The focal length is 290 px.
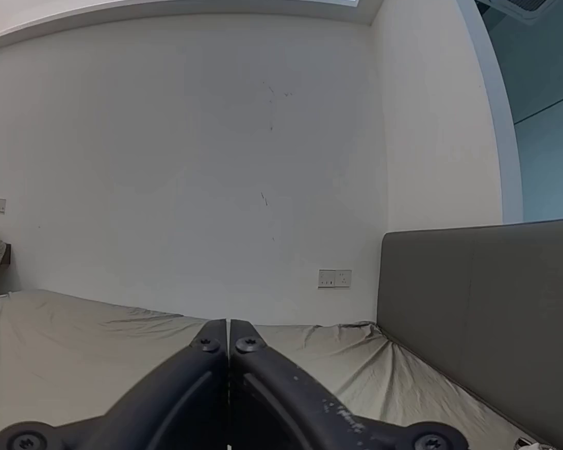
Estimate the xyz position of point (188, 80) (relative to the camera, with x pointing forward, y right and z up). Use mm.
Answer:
(1504, -523, 842)

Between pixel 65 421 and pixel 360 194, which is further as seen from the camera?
pixel 360 194

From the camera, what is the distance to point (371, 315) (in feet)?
5.119

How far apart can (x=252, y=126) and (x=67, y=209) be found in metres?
1.196

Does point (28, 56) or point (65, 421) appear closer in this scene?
point (65, 421)

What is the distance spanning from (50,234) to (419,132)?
2.092 m

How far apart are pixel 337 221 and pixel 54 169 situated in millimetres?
1707

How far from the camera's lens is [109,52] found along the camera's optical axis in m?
1.452

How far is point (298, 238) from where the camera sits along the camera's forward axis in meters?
1.536

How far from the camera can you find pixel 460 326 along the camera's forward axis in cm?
80.9

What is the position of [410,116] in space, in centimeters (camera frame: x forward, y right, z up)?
(131.5, 65.6, 51.5)

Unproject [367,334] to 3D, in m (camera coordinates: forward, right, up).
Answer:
(1.383, 0.441, -0.546)

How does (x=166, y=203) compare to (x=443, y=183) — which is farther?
(x=166, y=203)

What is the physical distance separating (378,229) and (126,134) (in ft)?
4.986

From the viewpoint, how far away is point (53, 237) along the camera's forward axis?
4.533 ft

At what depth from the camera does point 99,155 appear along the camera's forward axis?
4.689 ft

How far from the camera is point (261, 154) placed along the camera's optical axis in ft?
5.027

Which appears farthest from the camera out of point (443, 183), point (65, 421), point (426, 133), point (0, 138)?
point (0, 138)

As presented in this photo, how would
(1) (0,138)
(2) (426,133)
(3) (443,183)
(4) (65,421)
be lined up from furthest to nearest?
(1) (0,138) > (2) (426,133) > (3) (443,183) > (4) (65,421)

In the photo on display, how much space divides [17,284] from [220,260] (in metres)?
1.382

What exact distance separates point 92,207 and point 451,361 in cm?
182.4

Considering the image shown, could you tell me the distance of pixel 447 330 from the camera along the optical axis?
879mm

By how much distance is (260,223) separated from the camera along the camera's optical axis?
1.518m
